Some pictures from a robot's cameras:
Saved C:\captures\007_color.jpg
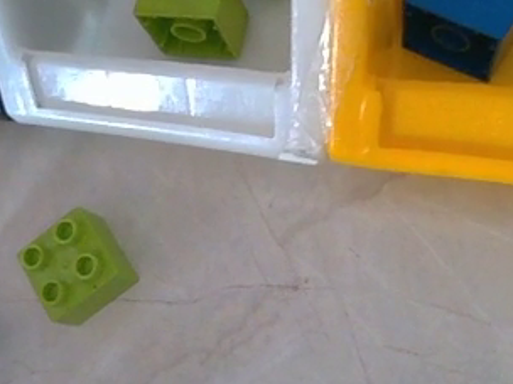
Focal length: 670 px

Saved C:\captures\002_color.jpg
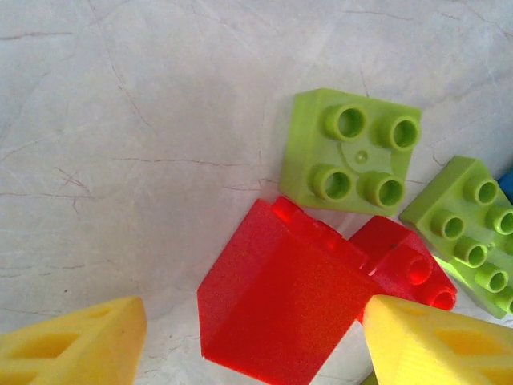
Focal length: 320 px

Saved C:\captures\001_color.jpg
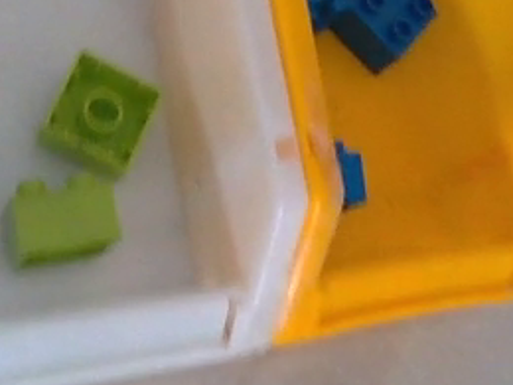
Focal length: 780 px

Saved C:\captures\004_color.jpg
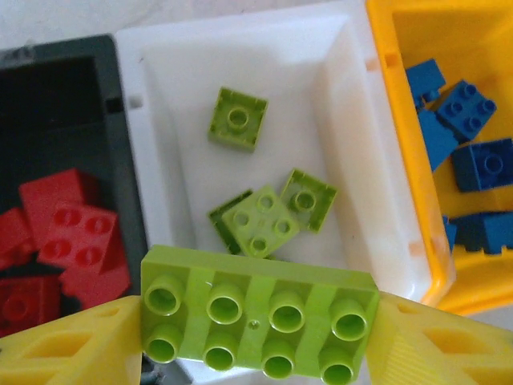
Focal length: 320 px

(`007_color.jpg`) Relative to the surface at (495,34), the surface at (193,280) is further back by 1.5 inches.
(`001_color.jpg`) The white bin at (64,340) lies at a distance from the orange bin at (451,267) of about 5.5 inches.
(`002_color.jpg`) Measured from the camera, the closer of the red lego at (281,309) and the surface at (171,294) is the red lego at (281,309).
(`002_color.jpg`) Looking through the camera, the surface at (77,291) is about 3.8 inches away.
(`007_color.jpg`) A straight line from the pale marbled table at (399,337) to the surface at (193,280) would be 2.9 inches long.
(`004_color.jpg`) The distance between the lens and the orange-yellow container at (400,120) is 5.7 inches.
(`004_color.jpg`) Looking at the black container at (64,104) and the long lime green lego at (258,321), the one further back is the black container.
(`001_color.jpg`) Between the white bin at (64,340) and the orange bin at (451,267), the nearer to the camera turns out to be the white bin.
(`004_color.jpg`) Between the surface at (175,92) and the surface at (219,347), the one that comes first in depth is the surface at (219,347).
